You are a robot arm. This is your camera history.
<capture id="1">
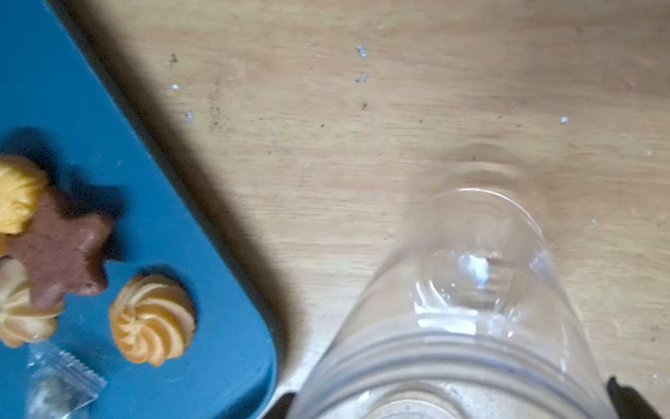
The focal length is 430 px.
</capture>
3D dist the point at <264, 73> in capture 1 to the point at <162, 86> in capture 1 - 5.1 centimeters
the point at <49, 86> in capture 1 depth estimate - 24.9 centimeters
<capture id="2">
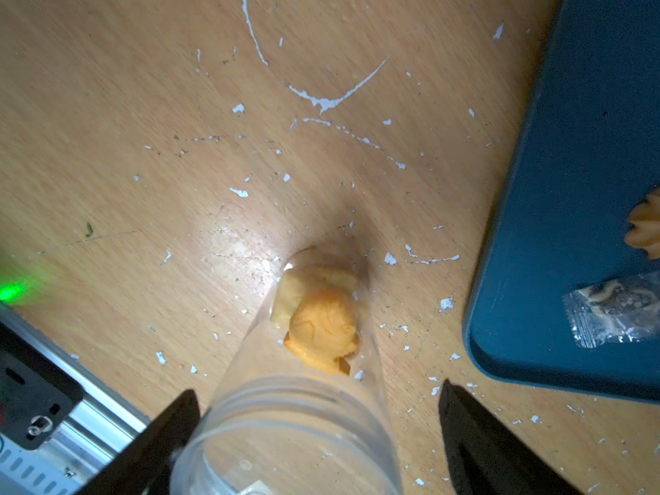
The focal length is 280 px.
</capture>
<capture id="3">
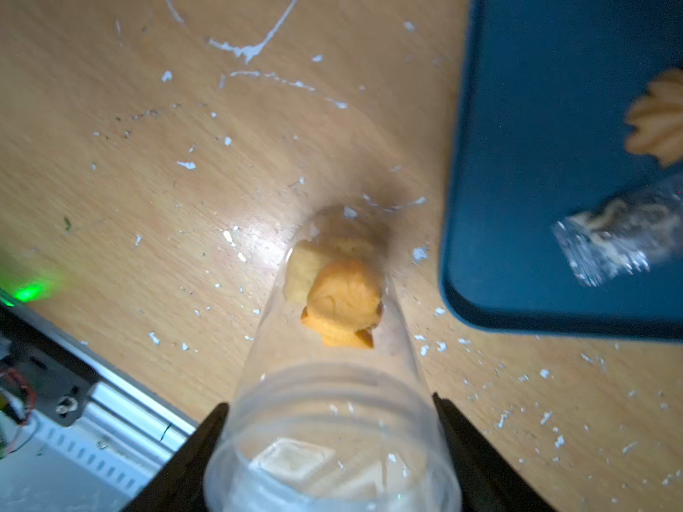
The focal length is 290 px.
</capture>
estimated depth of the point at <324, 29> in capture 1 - 19.2 centimeters
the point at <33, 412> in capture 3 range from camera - 24.5 centimeters
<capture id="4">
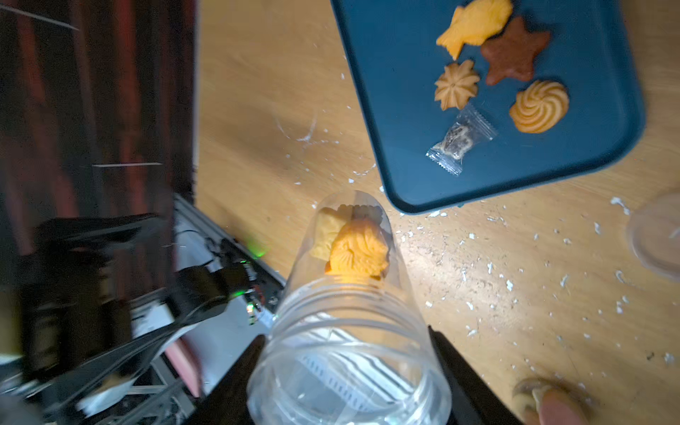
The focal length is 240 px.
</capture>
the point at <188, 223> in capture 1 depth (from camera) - 23.4 centimeters
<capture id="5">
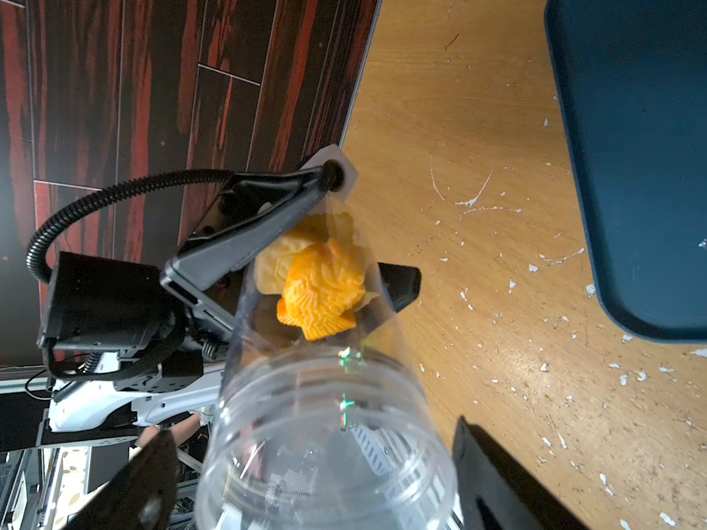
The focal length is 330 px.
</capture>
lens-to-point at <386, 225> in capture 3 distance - 17.6 centimeters
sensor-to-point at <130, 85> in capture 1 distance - 23.2 centimeters
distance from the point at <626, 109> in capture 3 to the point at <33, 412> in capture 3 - 47.1 centimeters
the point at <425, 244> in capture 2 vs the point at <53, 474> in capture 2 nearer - The point at <425, 244> in capture 2
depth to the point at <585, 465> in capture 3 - 22.5 centimeters
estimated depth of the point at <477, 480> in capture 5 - 9.1 centimeters
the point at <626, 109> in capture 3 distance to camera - 14.4 centimeters
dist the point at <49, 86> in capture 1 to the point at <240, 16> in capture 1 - 10.5 centimeters
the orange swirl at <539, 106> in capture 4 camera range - 20.9 centimeters
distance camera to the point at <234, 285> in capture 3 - 19.9 centimeters
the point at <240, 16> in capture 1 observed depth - 20.6 centimeters
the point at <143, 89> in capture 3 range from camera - 16.1 centimeters
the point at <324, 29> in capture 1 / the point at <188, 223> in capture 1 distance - 11.0 centimeters
